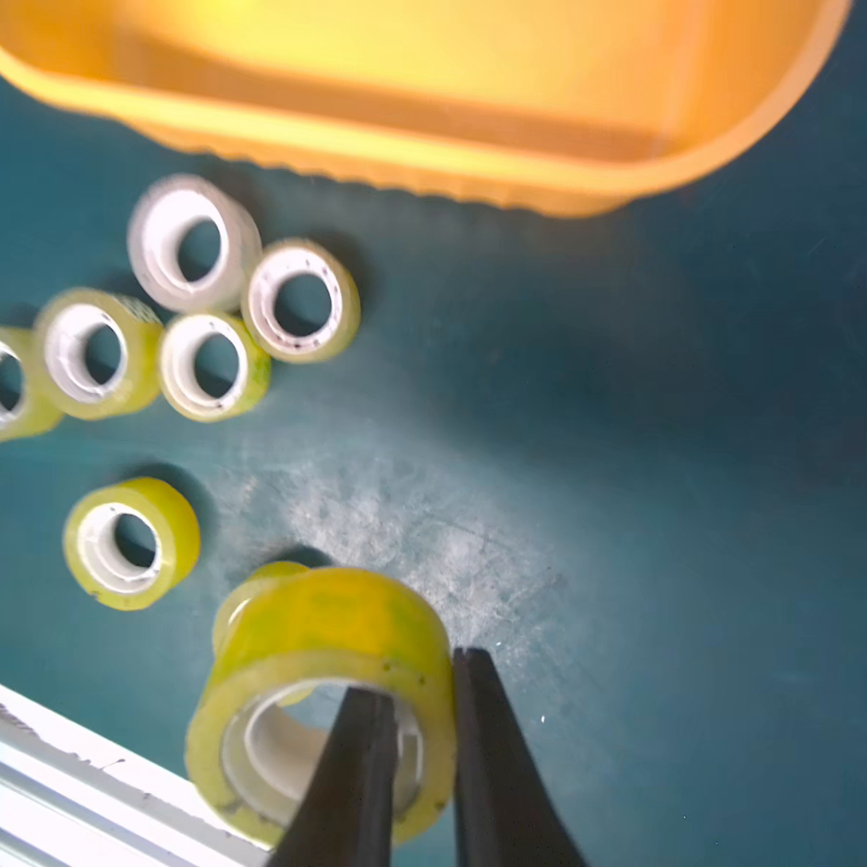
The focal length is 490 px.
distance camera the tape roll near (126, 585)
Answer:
0.196 meters
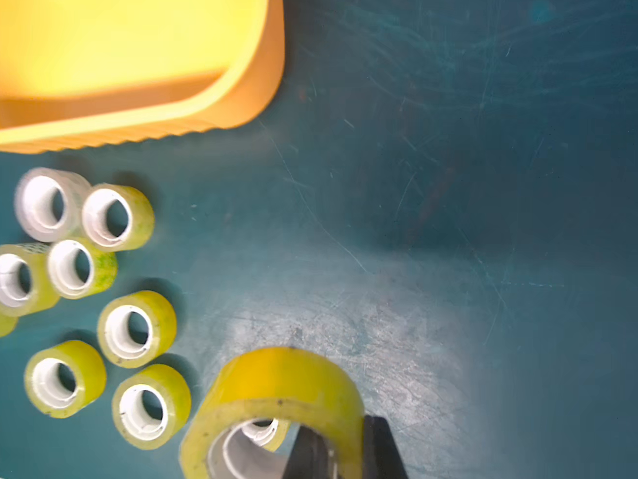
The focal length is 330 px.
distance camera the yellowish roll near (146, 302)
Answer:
0.220 meters
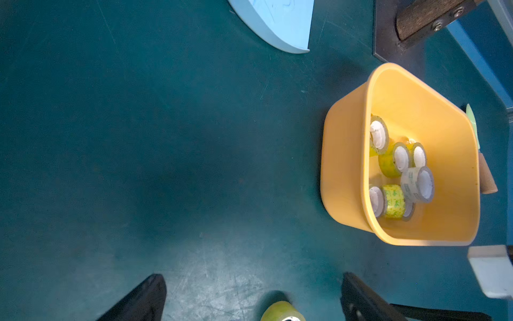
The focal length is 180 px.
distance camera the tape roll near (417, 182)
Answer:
0.223 meters
